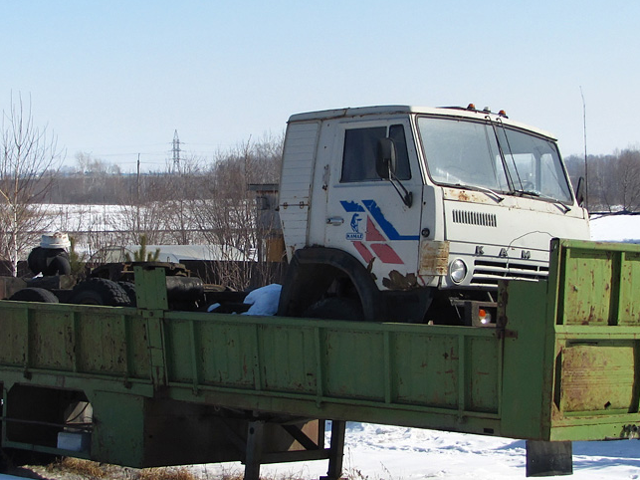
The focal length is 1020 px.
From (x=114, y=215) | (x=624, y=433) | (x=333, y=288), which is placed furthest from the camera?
(x=114, y=215)

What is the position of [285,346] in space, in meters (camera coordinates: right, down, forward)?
(-0.27, 0.82, 7.87)

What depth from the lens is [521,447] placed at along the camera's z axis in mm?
12946

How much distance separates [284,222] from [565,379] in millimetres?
2819

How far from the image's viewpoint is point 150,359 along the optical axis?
8.68 m

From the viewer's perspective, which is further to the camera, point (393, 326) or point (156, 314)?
point (156, 314)

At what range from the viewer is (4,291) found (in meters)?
11.3

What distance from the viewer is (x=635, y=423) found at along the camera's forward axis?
23.7 feet

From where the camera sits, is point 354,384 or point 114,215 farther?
point 114,215

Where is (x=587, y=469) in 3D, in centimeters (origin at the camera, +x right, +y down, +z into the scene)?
(287, 247, 1115)

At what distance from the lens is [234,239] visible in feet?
83.2

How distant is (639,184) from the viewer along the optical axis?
6330 cm

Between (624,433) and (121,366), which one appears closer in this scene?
(624,433)

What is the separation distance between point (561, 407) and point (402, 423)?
45.1 inches

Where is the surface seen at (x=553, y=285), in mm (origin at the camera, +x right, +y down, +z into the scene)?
(1481, 288, 6586)

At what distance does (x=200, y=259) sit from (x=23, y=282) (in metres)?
11.9

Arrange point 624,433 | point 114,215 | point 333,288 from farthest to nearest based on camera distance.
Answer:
point 114,215, point 333,288, point 624,433

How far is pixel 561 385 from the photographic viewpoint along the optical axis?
21.9 ft

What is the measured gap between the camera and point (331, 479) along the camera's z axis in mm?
9346

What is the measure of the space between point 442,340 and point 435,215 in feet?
3.36

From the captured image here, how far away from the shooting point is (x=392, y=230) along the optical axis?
25.6 ft

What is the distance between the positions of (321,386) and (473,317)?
1.25 meters

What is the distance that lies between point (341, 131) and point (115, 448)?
344 centimetres
